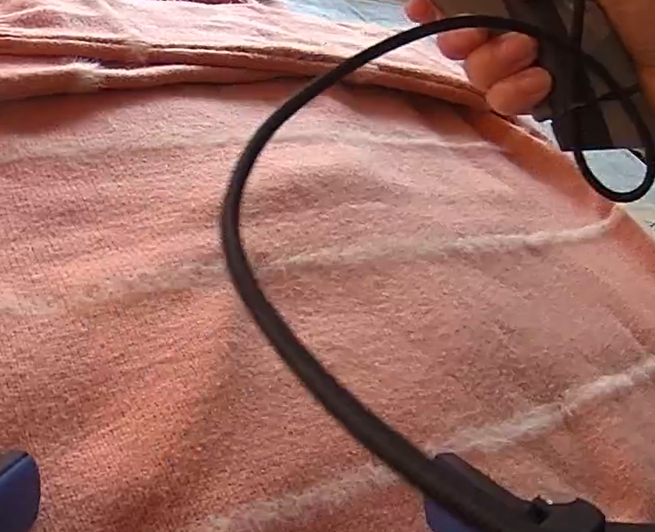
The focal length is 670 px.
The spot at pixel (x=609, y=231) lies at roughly 41.6 centimetres from the camera.
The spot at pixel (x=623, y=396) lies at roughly 27.5 centimetres from the camera.
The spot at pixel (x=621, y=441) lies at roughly 24.9 centimetres from the camera.
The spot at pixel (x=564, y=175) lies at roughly 44.9 centimetres from the camera.
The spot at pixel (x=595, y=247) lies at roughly 38.4 centimetres from the camera.
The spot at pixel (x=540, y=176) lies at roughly 44.2 centimetres from the camera.
